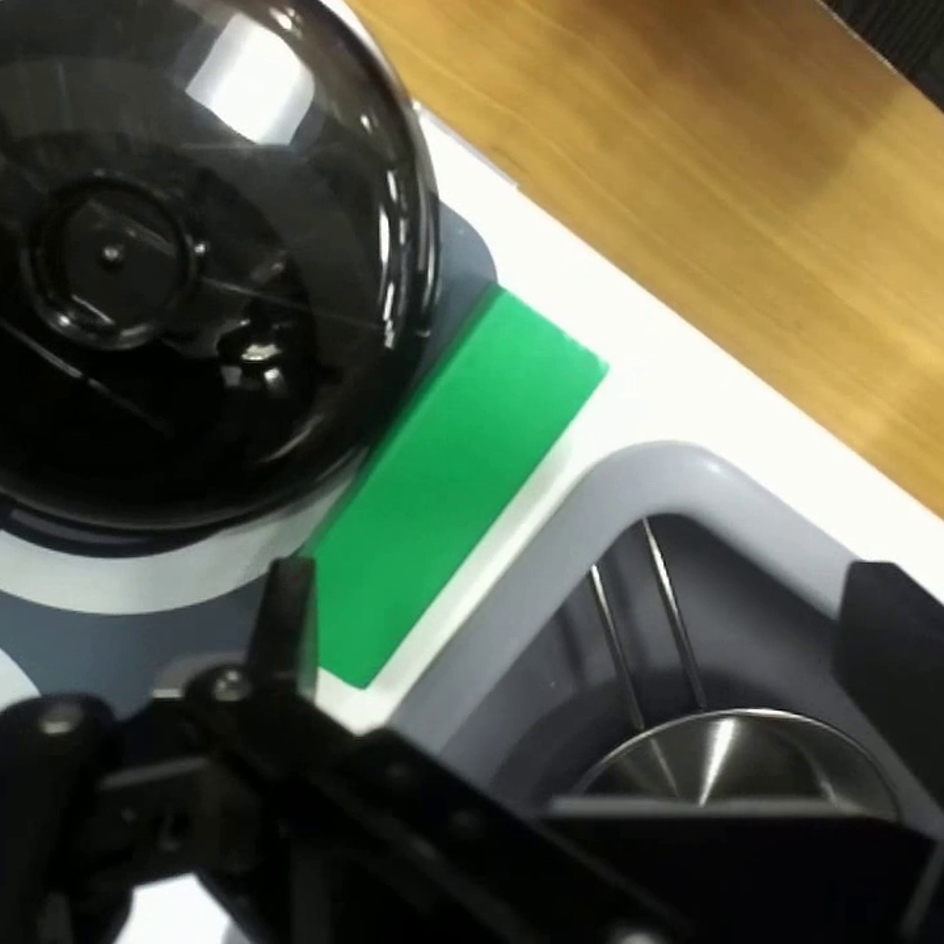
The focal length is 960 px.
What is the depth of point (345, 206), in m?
0.189
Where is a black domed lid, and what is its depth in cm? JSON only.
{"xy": [127, 234], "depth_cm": 18.3}
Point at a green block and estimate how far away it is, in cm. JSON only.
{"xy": [494, 404], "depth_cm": 19.7}
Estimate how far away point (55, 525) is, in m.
0.216
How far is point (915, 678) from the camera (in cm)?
13.7
